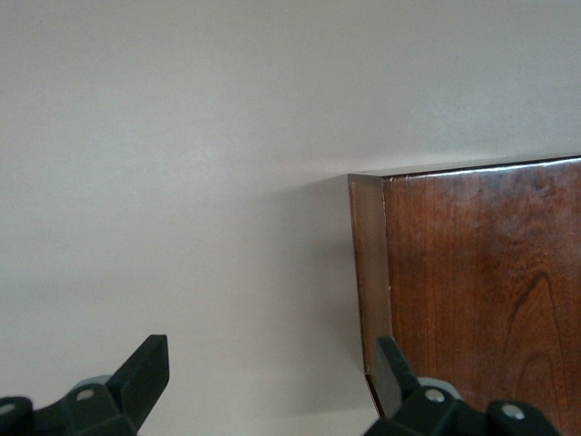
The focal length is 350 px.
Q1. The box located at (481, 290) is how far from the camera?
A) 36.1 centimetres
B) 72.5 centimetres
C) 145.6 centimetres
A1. A) 36.1 centimetres

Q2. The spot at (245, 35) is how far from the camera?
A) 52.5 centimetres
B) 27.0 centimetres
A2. A) 52.5 centimetres

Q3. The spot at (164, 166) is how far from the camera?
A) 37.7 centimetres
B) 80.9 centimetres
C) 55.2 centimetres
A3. C) 55.2 centimetres

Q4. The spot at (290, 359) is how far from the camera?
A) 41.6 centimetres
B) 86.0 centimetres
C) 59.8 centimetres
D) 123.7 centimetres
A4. C) 59.8 centimetres

